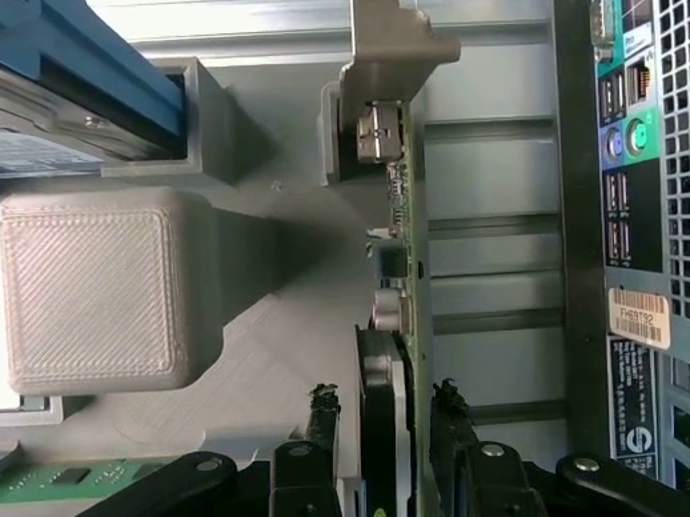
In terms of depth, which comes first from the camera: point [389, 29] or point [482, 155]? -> point [389, 29]
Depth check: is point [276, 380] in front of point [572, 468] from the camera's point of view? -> no
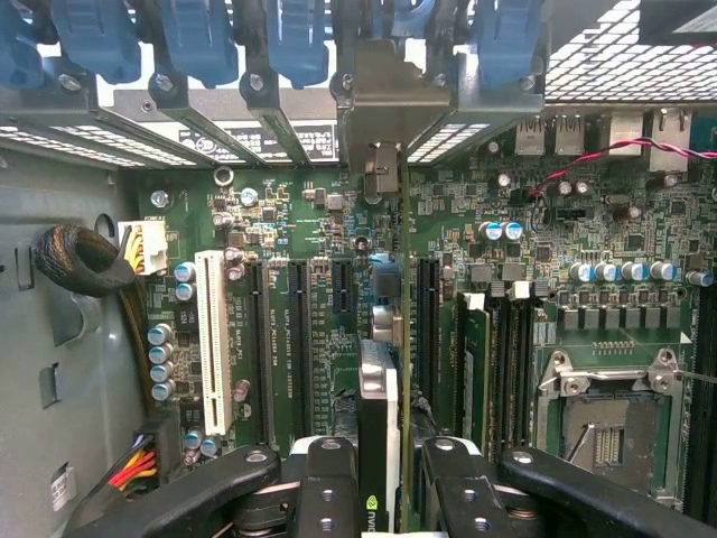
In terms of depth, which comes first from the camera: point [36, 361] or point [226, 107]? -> point [36, 361]
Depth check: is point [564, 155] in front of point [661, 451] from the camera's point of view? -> yes
